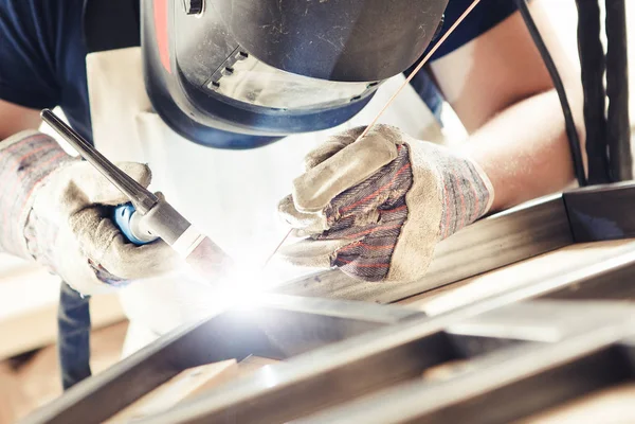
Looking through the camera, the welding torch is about 653 millimeters away.
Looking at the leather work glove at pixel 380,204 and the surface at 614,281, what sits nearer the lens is the surface at 614,281.
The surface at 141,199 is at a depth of 655 millimeters.
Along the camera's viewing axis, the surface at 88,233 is 742 millimeters out.
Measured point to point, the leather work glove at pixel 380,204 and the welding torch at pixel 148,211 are 222 millimeters apart.
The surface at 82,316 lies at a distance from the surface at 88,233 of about 330 millimeters.
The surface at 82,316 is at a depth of 1028 millimeters.
